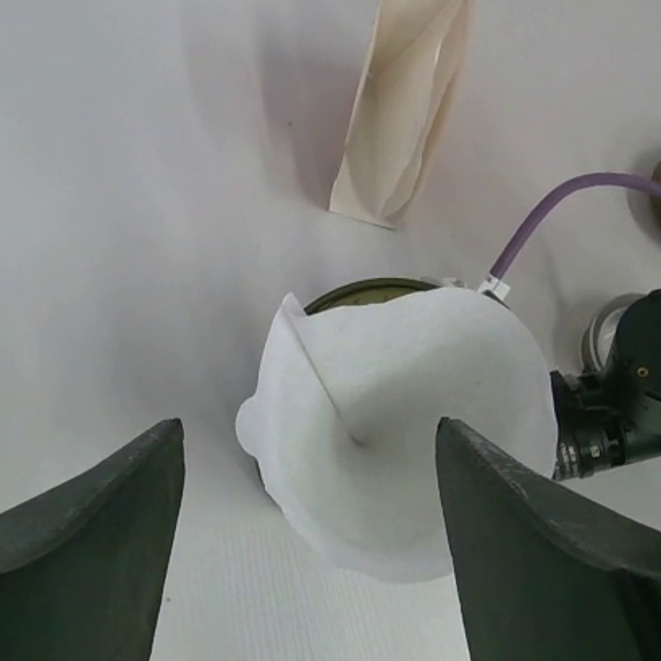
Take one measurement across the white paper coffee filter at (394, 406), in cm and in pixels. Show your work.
True span ≈ 9.5 cm
Opposite edges: (389, 300), (404, 581)
Span in the image = √((404 - 389)² + (581 - 300)²) = 281 px
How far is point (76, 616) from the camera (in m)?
0.084
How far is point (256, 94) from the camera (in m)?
0.482
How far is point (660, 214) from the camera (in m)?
0.488
